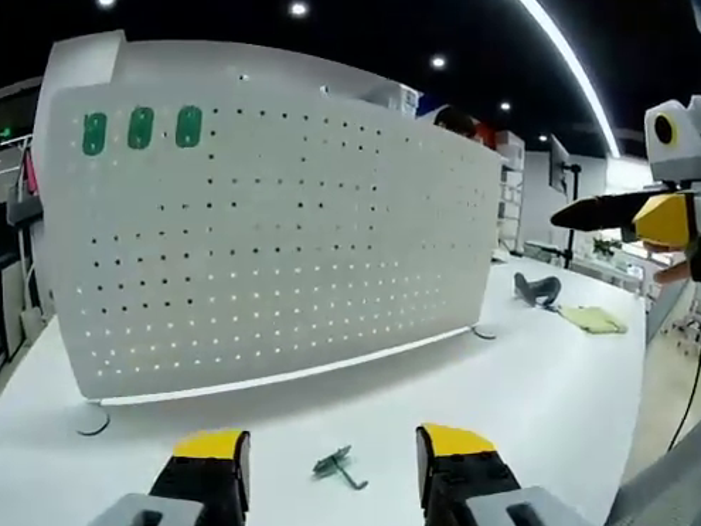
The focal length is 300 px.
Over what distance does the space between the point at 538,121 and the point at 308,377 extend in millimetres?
5350

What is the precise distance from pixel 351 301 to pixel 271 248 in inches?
5.40

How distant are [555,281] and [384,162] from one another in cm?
77.5

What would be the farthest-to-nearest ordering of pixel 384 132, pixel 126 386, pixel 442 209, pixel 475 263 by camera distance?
pixel 475 263, pixel 442 209, pixel 384 132, pixel 126 386

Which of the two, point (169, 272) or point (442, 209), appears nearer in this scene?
point (169, 272)

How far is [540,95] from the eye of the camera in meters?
3.102

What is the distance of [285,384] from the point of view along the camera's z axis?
363mm

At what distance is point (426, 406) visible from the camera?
0.343 metres

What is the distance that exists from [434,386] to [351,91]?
329.9cm

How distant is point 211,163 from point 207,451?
0.901 ft

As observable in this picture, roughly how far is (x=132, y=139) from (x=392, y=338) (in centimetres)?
44.9

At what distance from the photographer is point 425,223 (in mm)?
447

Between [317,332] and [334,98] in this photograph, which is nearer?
[334,98]

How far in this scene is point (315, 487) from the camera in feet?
0.692

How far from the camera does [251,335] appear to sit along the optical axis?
337mm

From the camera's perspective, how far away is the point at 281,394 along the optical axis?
0.342 m

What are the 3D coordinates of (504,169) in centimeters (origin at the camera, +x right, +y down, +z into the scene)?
(246.0, -152.0, 415.7)

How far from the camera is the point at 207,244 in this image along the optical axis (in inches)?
11.36

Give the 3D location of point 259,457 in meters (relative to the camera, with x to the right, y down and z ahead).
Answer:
(-0.086, 0.188, 0.237)

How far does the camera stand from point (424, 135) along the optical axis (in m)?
0.410

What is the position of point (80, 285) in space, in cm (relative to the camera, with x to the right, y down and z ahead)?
(-27.9, 1.6, 21.6)

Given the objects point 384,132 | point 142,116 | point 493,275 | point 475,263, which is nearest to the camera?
point 142,116

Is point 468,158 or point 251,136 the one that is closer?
point 251,136
